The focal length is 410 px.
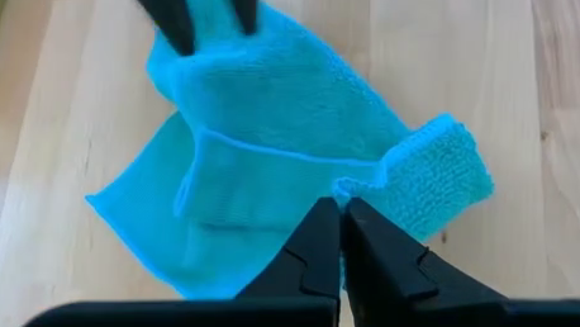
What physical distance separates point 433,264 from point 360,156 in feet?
0.565

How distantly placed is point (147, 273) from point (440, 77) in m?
0.220

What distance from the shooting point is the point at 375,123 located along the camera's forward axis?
23.3cm

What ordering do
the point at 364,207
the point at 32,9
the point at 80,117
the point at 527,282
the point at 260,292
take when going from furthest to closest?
the point at 32,9, the point at 80,117, the point at 527,282, the point at 364,207, the point at 260,292

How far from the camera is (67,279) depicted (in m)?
0.288

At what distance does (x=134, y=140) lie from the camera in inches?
11.73

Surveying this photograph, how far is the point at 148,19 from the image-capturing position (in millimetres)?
322

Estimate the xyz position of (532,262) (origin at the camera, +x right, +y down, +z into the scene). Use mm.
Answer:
(122, 50, 203)

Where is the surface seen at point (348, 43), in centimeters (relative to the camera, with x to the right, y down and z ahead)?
(3.8, -7.8, 26.2)

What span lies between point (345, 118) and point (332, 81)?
2.2 centimetres

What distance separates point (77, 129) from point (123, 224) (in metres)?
0.091

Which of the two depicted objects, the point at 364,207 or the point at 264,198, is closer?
the point at 364,207

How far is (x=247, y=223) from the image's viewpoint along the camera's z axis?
25.1 centimetres

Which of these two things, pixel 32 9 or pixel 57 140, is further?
pixel 32 9

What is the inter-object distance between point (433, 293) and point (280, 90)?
187mm

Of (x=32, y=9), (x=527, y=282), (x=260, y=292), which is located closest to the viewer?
(x=260, y=292)

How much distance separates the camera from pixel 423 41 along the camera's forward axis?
0.809 ft

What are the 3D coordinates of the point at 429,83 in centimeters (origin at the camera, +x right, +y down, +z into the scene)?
(8.3, -4.8, 24.0)

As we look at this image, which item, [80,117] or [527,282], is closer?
[527,282]

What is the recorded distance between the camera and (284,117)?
239 mm

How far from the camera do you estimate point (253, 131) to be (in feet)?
0.807

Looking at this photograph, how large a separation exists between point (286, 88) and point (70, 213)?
0.188 metres

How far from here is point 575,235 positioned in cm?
20.0
